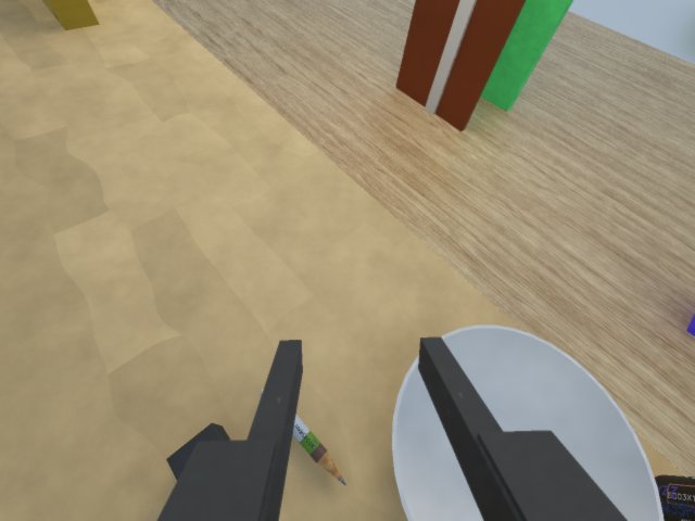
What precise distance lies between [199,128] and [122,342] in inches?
12.99

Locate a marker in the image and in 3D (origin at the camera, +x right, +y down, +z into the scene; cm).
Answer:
(314, 447), at (-2.7, 15.3, 24.7)

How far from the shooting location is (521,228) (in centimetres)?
145.4

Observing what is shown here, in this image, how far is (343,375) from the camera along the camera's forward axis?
0.292m

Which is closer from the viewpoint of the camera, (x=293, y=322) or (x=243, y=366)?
(x=243, y=366)

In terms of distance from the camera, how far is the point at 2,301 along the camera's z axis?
11.70 inches

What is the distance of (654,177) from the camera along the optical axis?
177.8cm

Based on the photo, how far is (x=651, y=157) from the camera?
74.12 inches

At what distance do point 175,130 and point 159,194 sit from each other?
0.431 feet

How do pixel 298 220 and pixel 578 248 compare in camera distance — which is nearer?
pixel 298 220

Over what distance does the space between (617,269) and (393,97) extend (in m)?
1.554

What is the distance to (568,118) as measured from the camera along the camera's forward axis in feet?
6.670

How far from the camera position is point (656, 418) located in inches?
41.00

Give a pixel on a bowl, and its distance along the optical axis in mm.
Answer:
(518,402), 288 mm

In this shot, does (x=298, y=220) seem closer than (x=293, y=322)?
No

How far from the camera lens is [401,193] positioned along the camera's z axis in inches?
59.01

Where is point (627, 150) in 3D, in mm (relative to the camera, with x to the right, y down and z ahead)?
(1756, -692, 1901)

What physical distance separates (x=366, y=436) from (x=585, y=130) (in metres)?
2.508

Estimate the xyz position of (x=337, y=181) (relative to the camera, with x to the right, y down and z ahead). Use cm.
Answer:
(-1.5, -11.2, 43.1)
